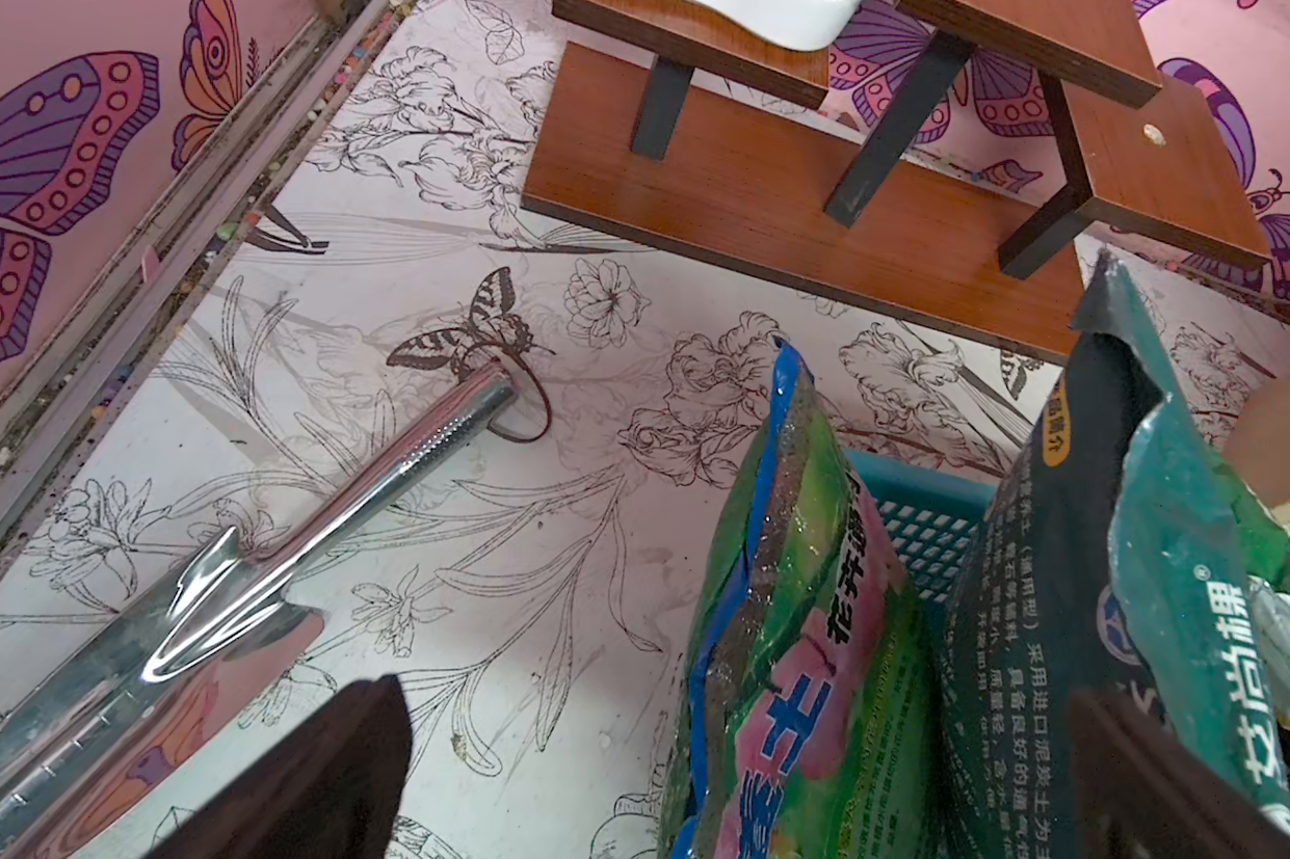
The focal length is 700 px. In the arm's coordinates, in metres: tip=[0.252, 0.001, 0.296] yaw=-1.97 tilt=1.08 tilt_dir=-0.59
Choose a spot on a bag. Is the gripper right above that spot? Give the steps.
Bag: pixel (794, 814)
Where the gripper would land: (535, 787)
Gap right in the image ≈ 0.066 m
Gap up in the image ≈ -0.010 m
Image right, in the arm's axes = (cos(yaw), sin(yaw)) = (cos(-1.97), sin(-1.97)) = (-0.389, -0.921)
Image up, in the arm's axes = (-sin(yaw), cos(yaw)) = (0.921, -0.389)
Move = gap right × image right + gap up × image up = 0.066 × (-0.389, -0.921) + (-0.010) × (0.921, -0.389) = (-0.035, -0.057) m
Target = tip + move = (0.252, 0.001) + (-0.035, -0.057) = (0.217, -0.056) m
Length of the move = √((-0.035)² + (-0.057)²) = 0.067 m
Lined up (within 0.02 m)? 0.067 ≥ 0.02, so no
